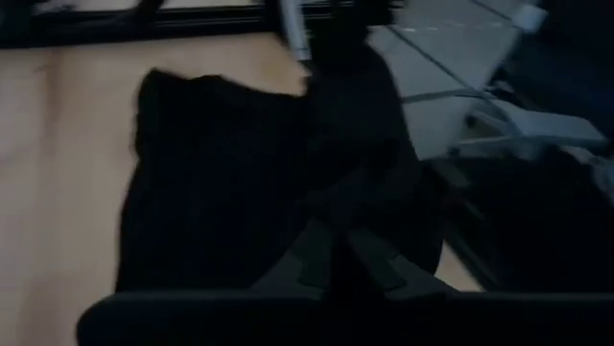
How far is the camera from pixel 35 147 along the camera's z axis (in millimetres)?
312

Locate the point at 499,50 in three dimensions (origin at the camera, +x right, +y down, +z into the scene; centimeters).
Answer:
(171.3, -113.3, 277.7)

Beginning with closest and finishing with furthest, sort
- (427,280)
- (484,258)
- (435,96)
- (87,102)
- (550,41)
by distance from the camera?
(427,280)
(484,258)
(87,102)
(550,41)
(435,96)

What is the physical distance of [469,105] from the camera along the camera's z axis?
2060mm

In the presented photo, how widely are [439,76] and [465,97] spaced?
29.1 centimetres

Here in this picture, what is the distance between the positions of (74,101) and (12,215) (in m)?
0.165

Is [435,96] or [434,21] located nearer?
[435,96]

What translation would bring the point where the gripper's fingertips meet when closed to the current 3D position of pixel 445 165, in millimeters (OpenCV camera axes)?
(119, -29, 185)

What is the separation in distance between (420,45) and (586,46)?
5.295 ft

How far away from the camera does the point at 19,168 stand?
0.958 feet

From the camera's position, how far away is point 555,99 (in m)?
1.190

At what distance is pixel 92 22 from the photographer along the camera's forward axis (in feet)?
1.472

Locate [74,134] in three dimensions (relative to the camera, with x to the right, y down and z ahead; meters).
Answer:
(-0.254, -0.045, 0.332)

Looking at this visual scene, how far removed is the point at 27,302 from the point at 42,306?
11 millimetres

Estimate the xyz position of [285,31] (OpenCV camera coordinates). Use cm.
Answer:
(-4.2, -25.0, 53.4)

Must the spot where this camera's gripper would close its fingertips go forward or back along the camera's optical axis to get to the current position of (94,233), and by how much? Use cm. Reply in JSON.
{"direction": "forward", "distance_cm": 15.0}

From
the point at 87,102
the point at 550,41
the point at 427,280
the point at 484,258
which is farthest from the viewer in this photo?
the point at 550,41

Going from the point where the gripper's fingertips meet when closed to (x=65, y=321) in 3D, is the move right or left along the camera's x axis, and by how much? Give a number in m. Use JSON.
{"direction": "left", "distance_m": 0.180}

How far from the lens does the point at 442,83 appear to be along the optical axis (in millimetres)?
2248

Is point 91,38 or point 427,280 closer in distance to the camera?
point 427,280

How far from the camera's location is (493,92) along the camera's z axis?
1575 millimetres

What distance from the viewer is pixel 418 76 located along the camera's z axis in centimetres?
226.6

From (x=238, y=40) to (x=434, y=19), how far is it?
3.197 m

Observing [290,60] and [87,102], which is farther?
[290,60]

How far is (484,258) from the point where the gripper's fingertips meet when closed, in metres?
0.235

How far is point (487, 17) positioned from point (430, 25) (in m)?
0.942

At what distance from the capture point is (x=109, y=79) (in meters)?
0.405
